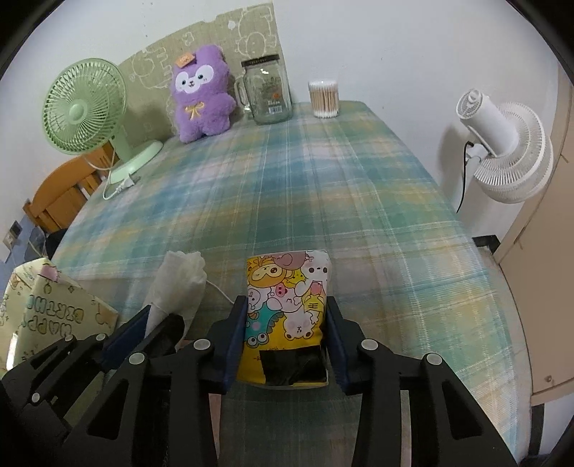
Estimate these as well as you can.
**Tell me which of the yellow cartoon-print tissue pack @ 287,302 and point 433,247 sits nearer to the lens.**
the yellow cartoon-print tissue pack @ 287,302

**Distance of point 115,158 from the lens in m?**
0.499 meters

**Range to point 423,317 in m?**
0.125 meters

